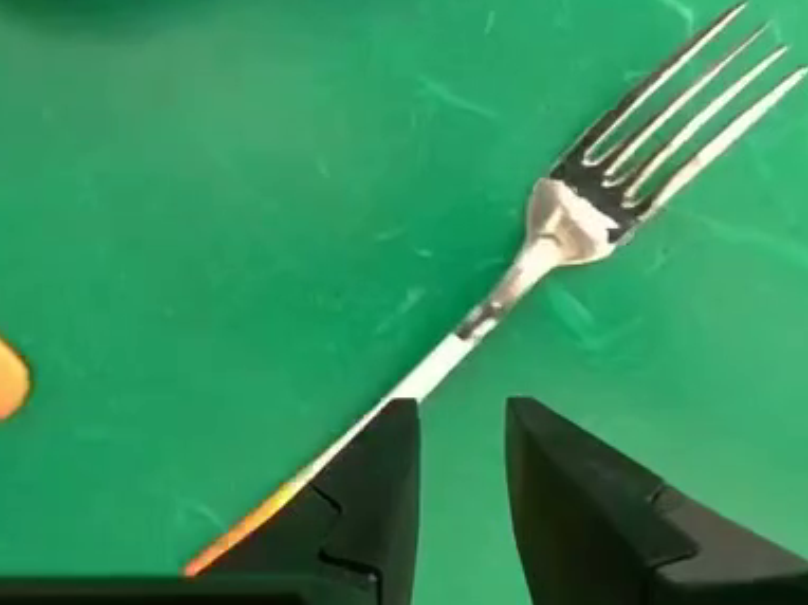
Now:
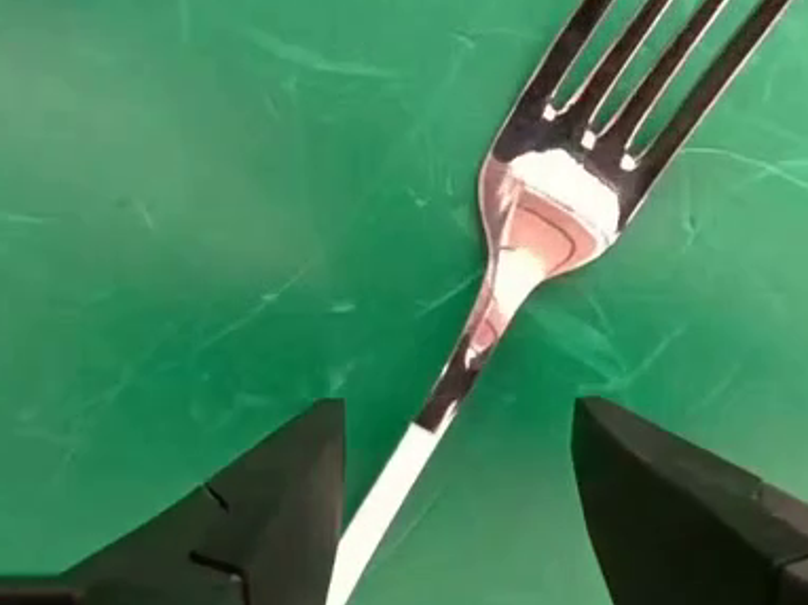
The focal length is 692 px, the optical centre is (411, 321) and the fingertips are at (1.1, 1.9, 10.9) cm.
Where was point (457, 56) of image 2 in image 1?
[537, 113]
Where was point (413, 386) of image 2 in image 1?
[458, 311]
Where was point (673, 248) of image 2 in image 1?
[646, 267]
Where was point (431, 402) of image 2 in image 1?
[466, 325]
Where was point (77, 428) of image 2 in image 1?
[243, 293]
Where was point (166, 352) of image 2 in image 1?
[309, 255]
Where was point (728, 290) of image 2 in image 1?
[675, 304]
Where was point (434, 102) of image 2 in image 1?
[516, 138]
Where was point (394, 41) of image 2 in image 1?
[501, 96]
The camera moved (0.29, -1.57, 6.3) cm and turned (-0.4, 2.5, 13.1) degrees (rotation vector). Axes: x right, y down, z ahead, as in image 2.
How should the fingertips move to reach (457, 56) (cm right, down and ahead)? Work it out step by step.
In image 1: (537, 113)
Lens distortion: small
Without the rotation = (537, 113) rotated by (0.4, -2.5, -13.1) degrees = (456, 89)
Disparity in y = 89 - 56 = 33 px
Pixels from centre = 89 - 321 = -232 px
Depth = (focal length * move down - pixels from centre * move ahead) / disparity = (692 * (-1.57) - (-232) * 6.3) / 33 = (-1086.44 - (-1461.6)) / 33 = 375.16 / 33 = 11.4 cm
Right of the camera = (x - centre x) * depth / focal length = (457 - 411) * 11.4 / 692 = 0.8 cm
Down from the camera = (y - centre y) * depth / focal length = (56 - 321) * 11.4 / 692 = -4.4 cm
Offset = (right, down, depth) - fingertips = (0.8, -4.4, 11.4) - (1.1, 1.9, 10.9) = (-0.3, -6.3, 0.5) cm
Between the fingers? no
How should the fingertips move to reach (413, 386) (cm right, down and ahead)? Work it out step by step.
In image 1: (458, 311)
Lens distortion: small
Without the rotation = (458, 311) rotated by (0.4, -2.5, -13.1) degrees = (424, 299)
Disparity in y = 299 - 386 = -87 px
Pixels from centre = 299 - 321 = -22 px
Depth = (focal length * move down - pixels from centre * move ahead) / disparity = (692 * (-1.57) - (-22) * 6.3) / (-87) = (-1086.44 - (-138.6)) / (-87) = -947.84 / (-87) = 10.9 cm
Right of the camera = (x - centre x) * depth / focal length = (413 - 411) * 10.9 / 692 = 0.0 cm
Down from the camera = (y - centre y) * depth / focal length = (386 - 321) * 10.9 / 692 = 1.0 cm
Offset = (right, down, depth) - fingertips = (0.0, 1.0, 10.9) - (1.1, 1.9, 10.9) = (-1.1, -0.9, 0.0) cm
Between the fingers? yes
